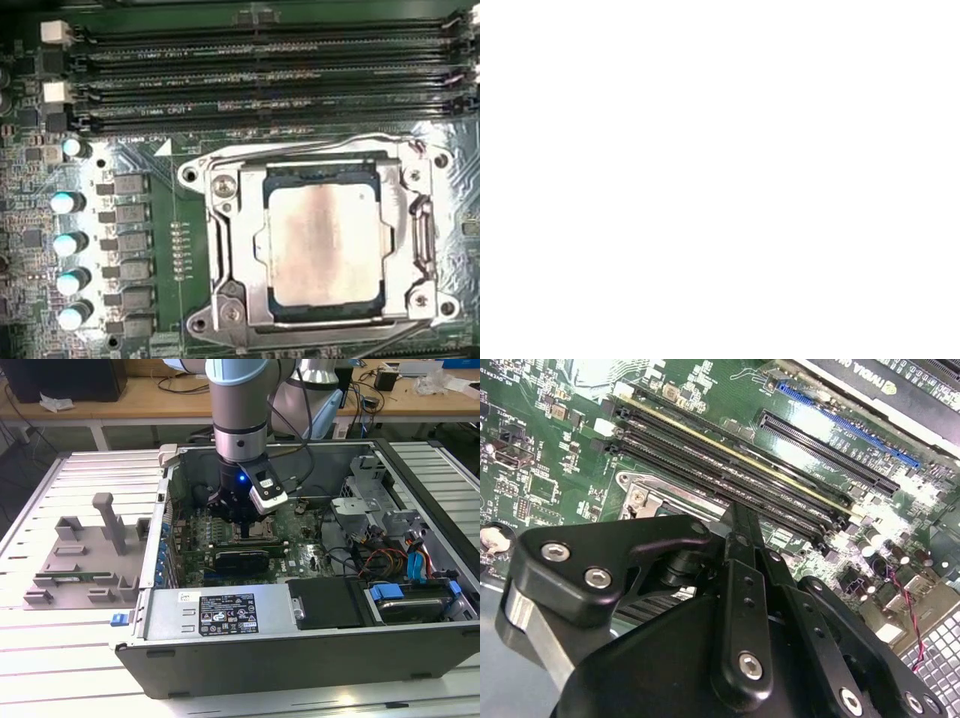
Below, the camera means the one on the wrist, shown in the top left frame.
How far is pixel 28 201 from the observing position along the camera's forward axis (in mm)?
194

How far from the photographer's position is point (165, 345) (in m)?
0.193

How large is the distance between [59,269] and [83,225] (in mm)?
18

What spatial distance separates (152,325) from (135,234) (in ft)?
0.113

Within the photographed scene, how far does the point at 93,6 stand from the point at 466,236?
166 millimetres

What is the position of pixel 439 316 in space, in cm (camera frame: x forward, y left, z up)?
(19.3, -7.7, -5.3)

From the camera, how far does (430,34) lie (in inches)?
7.61

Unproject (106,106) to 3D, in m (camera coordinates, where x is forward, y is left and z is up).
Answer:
(0.192, 0.049, 0.027)

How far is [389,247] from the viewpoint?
0.188 m

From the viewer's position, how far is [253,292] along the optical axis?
0.187 m

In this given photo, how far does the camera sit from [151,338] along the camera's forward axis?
193 millimetres

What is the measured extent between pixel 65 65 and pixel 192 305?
0.318 feet

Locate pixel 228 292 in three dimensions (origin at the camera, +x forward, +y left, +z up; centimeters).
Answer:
(19.0, 0.4, -4.2)

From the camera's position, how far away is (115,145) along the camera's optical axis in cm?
19.4

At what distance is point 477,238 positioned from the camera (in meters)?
0.195

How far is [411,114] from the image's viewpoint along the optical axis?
194 millimetres

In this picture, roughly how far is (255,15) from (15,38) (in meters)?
0.090

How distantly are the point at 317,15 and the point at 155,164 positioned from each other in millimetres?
83
